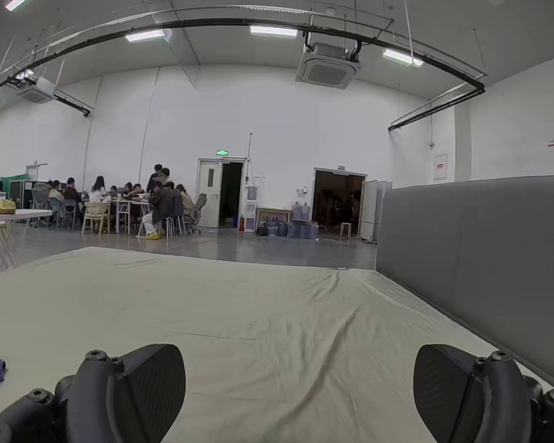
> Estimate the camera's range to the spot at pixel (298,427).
Approx. 309 mm
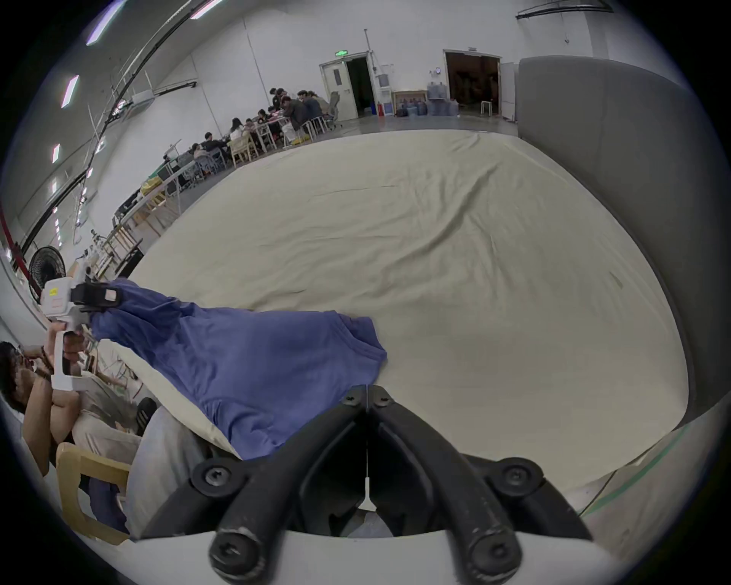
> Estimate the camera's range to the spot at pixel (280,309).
Approx. 328 mm
